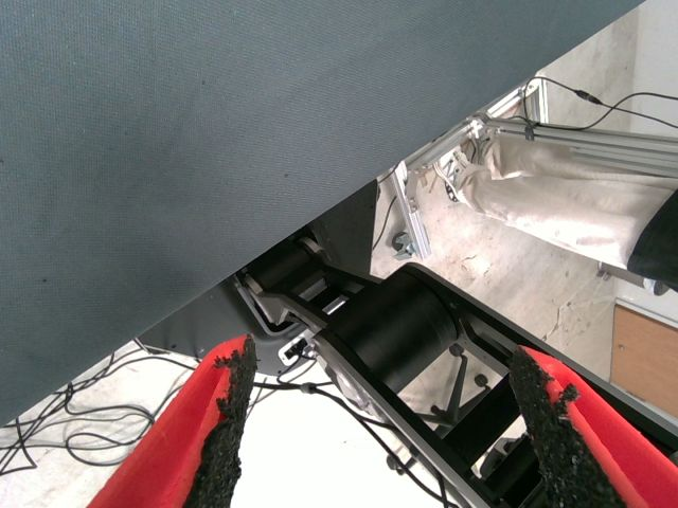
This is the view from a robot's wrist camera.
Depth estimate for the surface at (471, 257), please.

1.634 metres.

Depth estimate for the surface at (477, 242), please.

1.626 metres.

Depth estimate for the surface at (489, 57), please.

0.241 metres.

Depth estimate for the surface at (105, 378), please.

1.032 metres.

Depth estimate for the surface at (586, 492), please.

0.067 metres.

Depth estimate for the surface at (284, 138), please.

0.188 metres.

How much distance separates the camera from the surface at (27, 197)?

0.144 metres.

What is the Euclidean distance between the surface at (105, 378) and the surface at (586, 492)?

1.192 metres.

